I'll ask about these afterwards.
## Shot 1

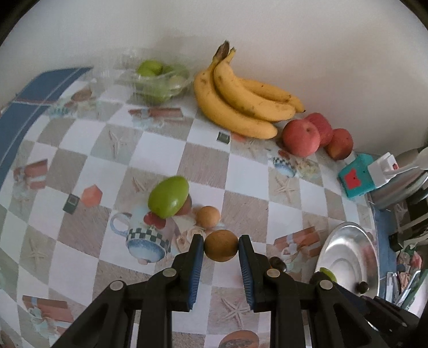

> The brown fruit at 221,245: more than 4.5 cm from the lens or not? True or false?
true
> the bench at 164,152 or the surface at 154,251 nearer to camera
the surface at 154,251
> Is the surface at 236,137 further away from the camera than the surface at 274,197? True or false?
true
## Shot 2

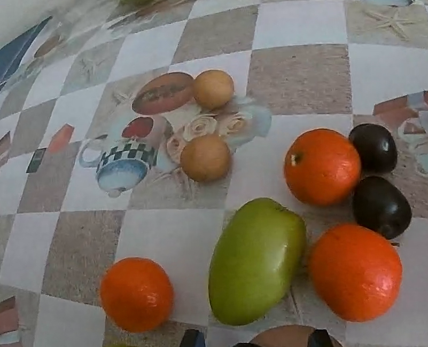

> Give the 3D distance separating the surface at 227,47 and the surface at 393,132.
13.5 cm
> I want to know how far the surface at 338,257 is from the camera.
10.8 cm
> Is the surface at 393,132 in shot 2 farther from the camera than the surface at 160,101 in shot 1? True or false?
false
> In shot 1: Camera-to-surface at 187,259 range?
8.3 cm
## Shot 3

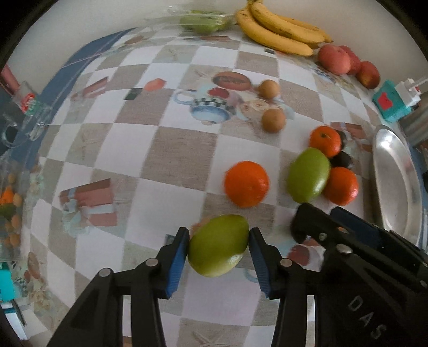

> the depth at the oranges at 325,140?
13.6 cm
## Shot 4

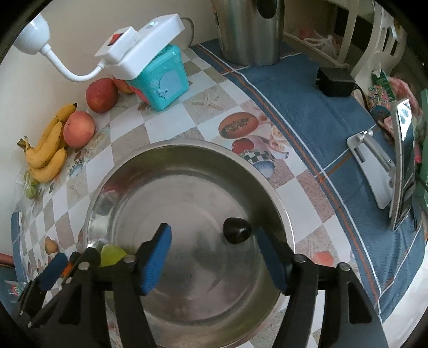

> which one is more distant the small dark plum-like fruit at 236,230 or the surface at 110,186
the surface at 110,186
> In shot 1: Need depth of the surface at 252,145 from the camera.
28.8 cm
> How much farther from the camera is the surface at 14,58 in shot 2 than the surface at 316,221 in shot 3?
37.1 cm
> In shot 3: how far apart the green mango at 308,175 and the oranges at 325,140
5.3 cm
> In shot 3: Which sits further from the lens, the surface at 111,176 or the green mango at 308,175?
the surface at 111,176
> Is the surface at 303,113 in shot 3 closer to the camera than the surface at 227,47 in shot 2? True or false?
true
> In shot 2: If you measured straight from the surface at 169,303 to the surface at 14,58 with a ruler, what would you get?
53.0 cm
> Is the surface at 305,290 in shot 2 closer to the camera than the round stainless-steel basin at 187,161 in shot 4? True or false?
true
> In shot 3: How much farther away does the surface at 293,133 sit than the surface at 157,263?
9.1 cm
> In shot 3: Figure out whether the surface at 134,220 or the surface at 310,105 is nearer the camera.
the surface at 134,220
